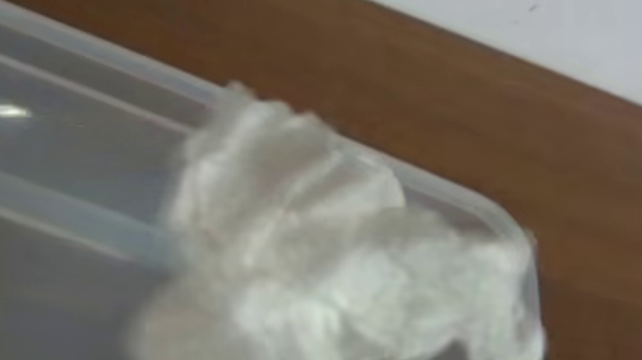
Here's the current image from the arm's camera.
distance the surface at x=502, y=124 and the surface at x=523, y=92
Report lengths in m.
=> It's about 0.034 m.
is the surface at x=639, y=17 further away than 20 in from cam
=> no
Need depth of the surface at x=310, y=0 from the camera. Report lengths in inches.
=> It's about 14.1 in away.
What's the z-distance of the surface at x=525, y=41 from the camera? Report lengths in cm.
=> Approximately 38.9 cm.
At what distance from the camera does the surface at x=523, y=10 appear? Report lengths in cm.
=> That's 37.0 cm.
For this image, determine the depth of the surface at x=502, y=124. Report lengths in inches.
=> Looks like 14.3 in.
